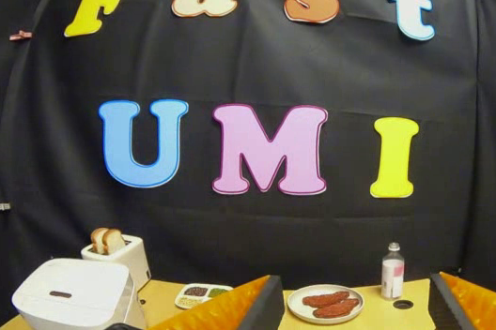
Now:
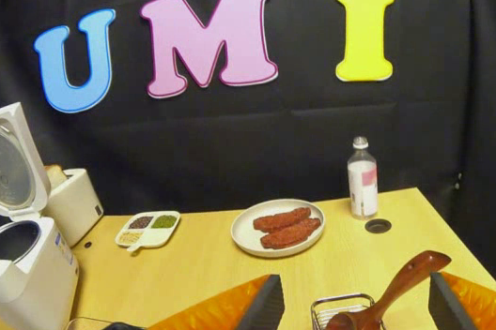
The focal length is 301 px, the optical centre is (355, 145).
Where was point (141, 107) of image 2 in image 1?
[203, 197]
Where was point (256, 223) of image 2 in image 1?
[306, 300]
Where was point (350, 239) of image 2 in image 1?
[384, 313]
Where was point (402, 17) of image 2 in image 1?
[423, 145]
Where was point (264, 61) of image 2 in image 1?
[316, 177]
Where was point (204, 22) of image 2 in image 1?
[269, 137]
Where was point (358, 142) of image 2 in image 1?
[392, 246]
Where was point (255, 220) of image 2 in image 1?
[304, 298]
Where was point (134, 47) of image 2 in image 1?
[204, 144]
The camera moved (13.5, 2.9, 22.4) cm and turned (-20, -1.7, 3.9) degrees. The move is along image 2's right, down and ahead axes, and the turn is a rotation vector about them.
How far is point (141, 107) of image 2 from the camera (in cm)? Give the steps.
In image 1: (203, 197)
Lens distortion: too large to triangulate
Estimated depth ≈ 65.5 cm
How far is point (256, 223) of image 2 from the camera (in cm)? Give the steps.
In image 1: (306, 300)
Lens distortion: too large to triangulate
Estimated depth ≈ 62.9 cm
